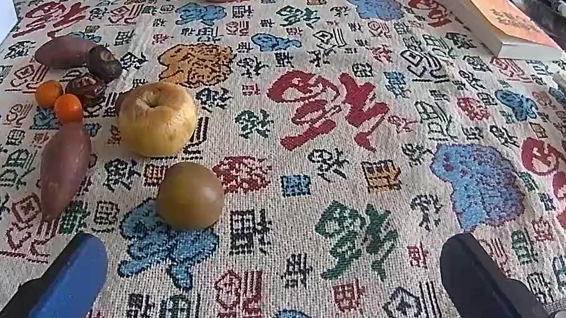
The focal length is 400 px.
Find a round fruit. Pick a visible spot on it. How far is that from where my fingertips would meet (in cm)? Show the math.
Where the fingertips would meet: pixel (274, 231), depth: about 12.9 cm
Round fruit: pixel (188, 200), depth: about 25.5 cm
Forward = object depth - fingertip depth = 25.5 - 12.9 = 12.6 cm
Right of the fingertips: about -5.6 cm
Down from the fingertips: about 1.6 cm
Distance = sqrt(forward^2 + right^2 + down^2) = sqrt(12.6^2 + (-5.6)^2 + 1.6^2) = 13.9 cm
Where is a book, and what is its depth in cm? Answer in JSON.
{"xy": [502, 27], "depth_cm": 49.5}
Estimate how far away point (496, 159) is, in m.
0.341
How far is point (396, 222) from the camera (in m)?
0.285
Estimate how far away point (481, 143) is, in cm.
35.9
